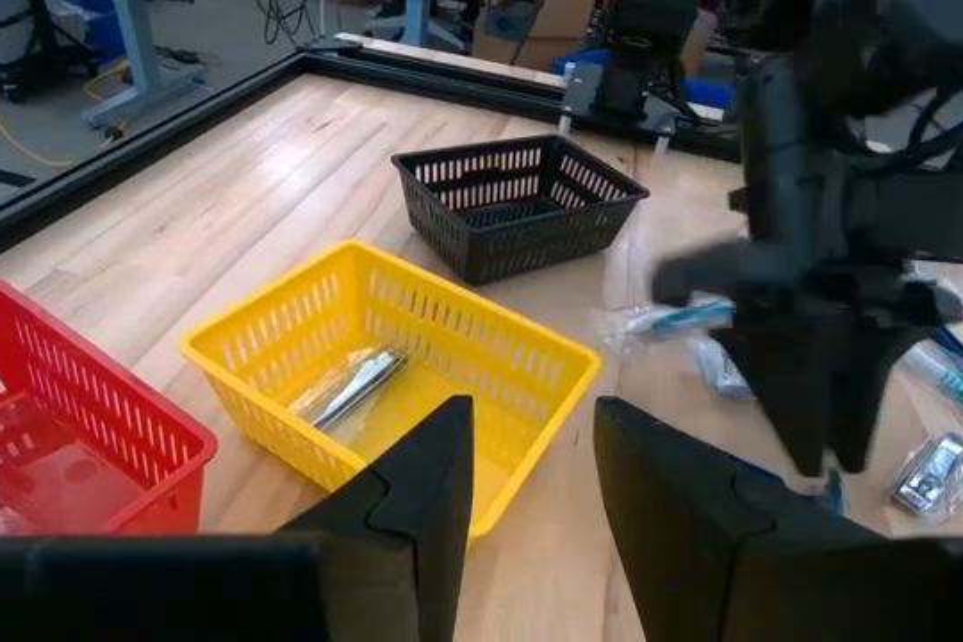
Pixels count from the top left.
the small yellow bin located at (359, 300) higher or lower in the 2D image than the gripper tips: higher
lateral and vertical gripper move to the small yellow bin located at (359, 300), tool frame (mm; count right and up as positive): (-81, -41)
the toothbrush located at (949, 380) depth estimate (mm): 368
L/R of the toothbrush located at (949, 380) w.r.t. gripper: right
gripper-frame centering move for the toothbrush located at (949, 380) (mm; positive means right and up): (288, -103)
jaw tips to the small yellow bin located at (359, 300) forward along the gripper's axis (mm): 212
